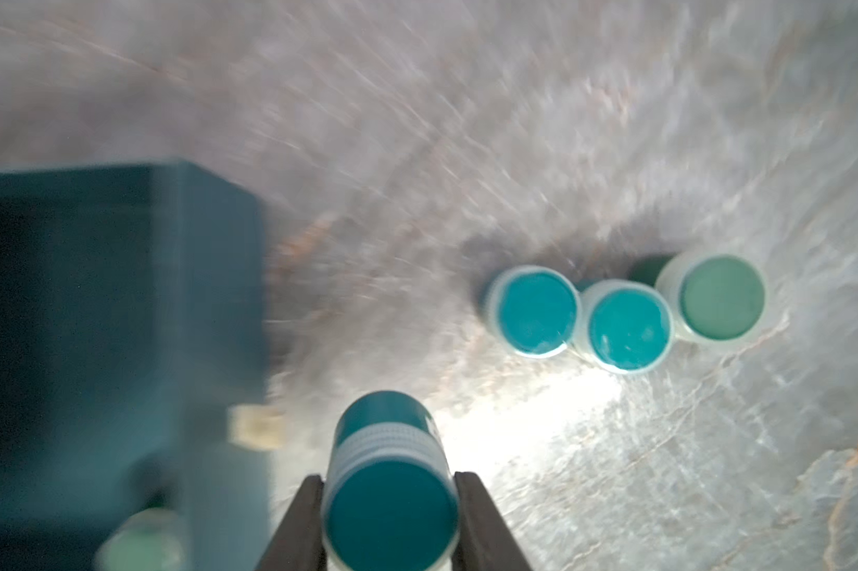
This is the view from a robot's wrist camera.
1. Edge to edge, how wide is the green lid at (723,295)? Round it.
The true width of the green lid at (723,295) is 3 cm.
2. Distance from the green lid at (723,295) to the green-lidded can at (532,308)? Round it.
From the green-lidded can at (532,308) to the green lid at (723,295) it is 7 cm.
